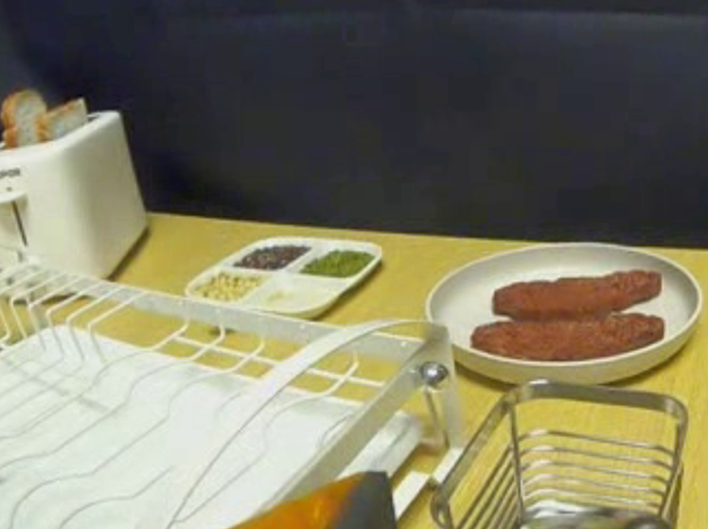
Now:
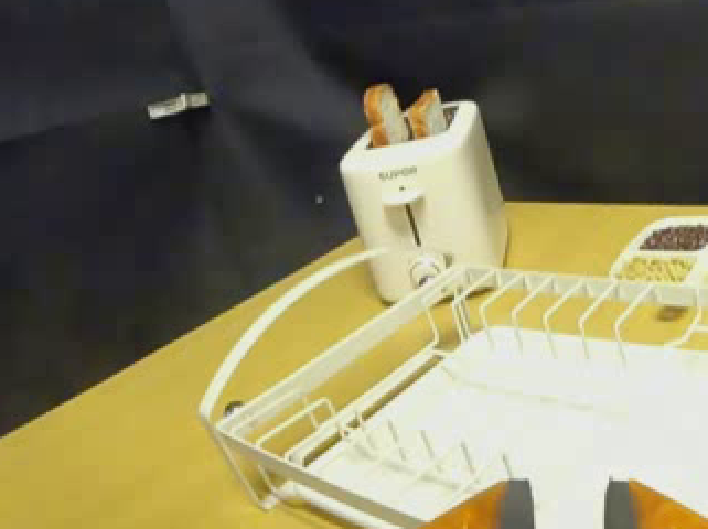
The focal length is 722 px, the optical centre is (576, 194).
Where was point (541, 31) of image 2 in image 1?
[199, 45]
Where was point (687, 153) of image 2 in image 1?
[318, 173]
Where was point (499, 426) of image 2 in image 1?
[22, 414]
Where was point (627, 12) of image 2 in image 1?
[269, 29]
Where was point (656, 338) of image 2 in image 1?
[189, 353]
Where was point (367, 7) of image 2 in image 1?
[60, 14]
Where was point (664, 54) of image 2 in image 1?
[299, 72]
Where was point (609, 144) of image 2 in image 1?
[248, 160]
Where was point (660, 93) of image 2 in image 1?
[293, 112]
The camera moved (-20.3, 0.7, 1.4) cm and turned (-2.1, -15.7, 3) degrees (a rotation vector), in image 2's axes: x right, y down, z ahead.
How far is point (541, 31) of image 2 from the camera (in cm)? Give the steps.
Same point in image 1: (199, 45)
Lens distortion: too large to triangulate
Estimated depth ≈ 83.8 cm
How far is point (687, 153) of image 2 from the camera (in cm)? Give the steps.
Same point in image 1: (318, 173)
Lens distortion: too large to triangulate
Estimated depth ≈ 82.9 cm
